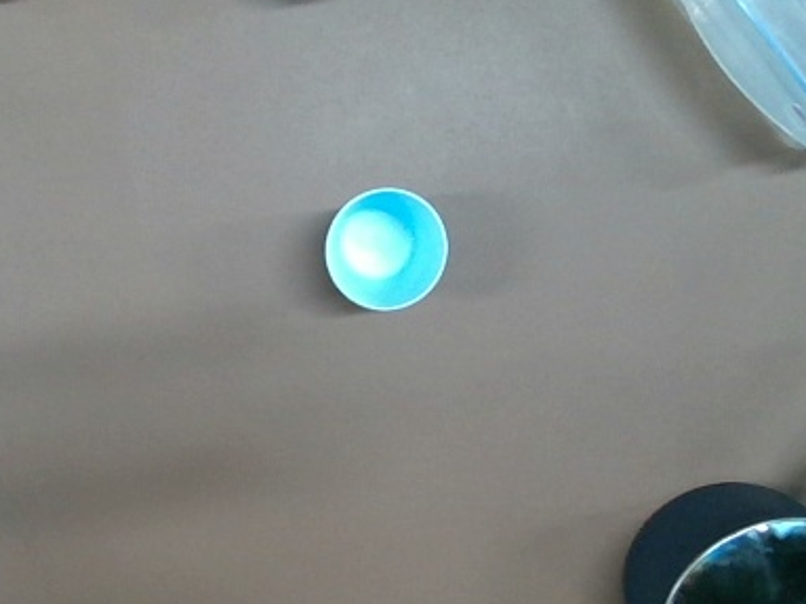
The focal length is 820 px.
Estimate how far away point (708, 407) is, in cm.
61.9
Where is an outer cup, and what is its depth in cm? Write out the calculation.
Location: (388, 247)
Opposite edges: (327, 250), (447, 250)
Size in pixels = 447 − 327 = 120 px
True size ≈ 8.1 cm
Distance from the camera = focal length × true size ÷ size in pixels = 820 × 8.1 ÷ 120 = 55.4 cm
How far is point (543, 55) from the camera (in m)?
0.56
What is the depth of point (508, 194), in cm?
58.8
